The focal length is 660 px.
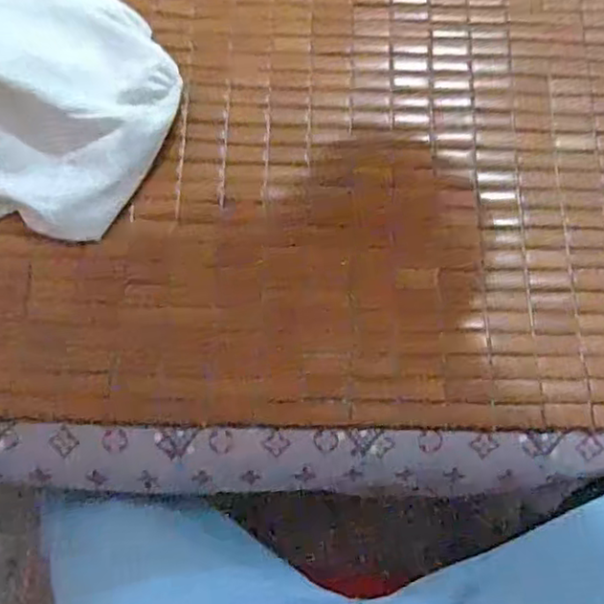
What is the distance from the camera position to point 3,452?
1.819 ft

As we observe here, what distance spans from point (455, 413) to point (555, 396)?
8.8cm

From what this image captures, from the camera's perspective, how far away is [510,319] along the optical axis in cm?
58.9

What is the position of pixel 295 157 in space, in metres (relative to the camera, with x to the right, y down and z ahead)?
(-0.005, -0.141, 0.664)

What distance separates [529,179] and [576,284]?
121mm

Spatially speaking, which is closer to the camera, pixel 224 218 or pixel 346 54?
pixel 224 218

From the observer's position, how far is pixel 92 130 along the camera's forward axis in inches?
23.87

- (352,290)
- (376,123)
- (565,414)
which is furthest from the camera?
(376,123)

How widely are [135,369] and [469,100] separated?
0.435m

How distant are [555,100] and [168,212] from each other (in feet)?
1.349

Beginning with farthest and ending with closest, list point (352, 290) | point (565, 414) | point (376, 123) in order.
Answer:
point (376, 123) > point (352, 290) > point (565, 414)

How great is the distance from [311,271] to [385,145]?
0.155 meters

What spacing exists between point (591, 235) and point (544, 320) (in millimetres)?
106

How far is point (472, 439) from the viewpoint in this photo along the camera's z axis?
55.3 centimetres

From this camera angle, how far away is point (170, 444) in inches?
21.94

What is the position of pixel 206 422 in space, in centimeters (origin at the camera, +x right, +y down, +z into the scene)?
(-8.1, 10.5, 55.9)

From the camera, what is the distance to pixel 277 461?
559 millimetres

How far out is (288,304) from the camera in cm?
60.5

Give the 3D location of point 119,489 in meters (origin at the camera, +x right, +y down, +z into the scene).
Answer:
(-0.156, 0.163, 0.561)

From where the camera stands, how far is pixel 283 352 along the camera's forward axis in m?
0.583

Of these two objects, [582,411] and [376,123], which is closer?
[582,411]

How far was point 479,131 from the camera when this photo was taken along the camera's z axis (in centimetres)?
67.9

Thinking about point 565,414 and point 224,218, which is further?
point 224,218
